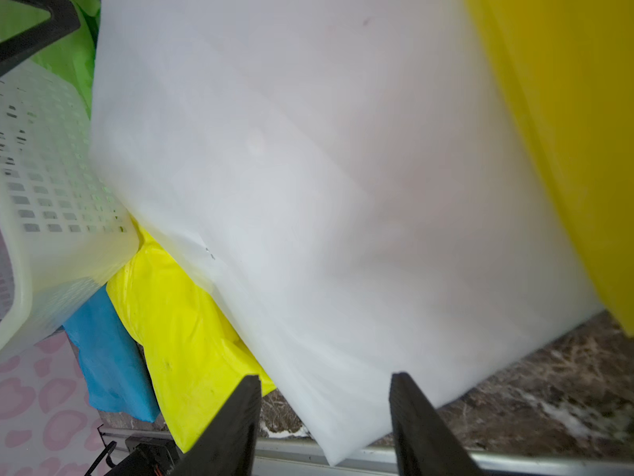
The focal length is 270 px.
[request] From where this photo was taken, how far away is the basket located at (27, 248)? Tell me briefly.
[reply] I'd say 0.175 meters.
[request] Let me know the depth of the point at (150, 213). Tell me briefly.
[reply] The point at (150, 213) sits about 0.207 meters away.
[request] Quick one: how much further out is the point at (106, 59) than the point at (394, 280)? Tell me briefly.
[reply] Around 0.051 meters, I think.
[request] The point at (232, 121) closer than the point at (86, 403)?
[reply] yes
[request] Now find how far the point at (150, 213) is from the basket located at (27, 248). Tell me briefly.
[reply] Around 0.072 meters.
